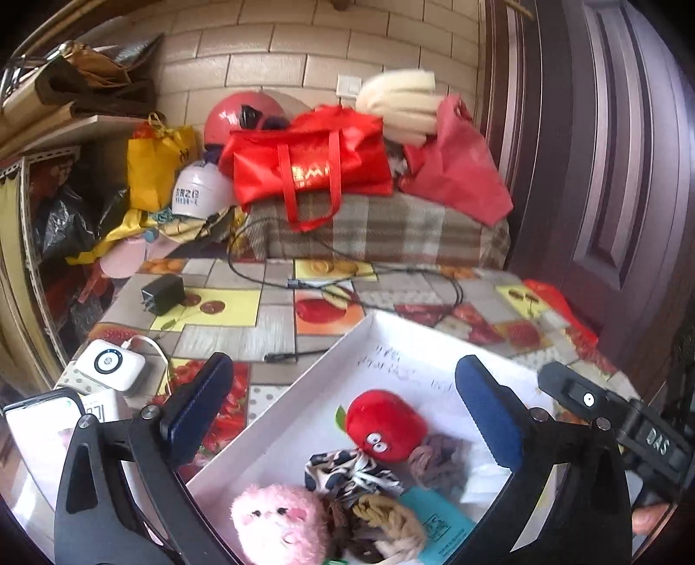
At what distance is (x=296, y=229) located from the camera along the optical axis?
597mm

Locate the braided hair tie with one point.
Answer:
(382,522)

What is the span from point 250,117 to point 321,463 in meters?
0.717

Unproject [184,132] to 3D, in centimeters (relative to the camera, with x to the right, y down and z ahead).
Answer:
(-48.6, -47.2, 61.9)

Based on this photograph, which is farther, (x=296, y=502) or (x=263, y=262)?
(x=263, y=262)

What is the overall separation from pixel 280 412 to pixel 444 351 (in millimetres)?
198

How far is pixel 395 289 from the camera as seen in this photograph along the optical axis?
1.591 feet

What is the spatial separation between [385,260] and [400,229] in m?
0.089

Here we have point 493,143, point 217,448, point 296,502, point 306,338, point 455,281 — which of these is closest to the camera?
point 296,502

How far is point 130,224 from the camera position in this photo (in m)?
0.561

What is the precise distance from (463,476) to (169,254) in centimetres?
70.1

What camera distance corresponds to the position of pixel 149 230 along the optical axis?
22.86 inches

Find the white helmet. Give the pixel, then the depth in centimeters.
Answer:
[198,189], 60.0 centimeters

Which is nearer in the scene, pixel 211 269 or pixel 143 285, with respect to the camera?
pixel 143 285

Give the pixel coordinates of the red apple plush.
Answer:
(385,424)

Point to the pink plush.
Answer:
(278, 522)

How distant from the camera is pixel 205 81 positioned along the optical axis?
2.079 ft

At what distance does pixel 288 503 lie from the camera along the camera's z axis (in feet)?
0.401

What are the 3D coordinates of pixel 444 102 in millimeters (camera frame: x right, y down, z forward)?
(259, -466, 530)

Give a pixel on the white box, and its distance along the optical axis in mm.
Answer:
[278, 417], 200 mm

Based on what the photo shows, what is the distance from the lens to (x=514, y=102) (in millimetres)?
582

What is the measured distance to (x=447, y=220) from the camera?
0.633 meters
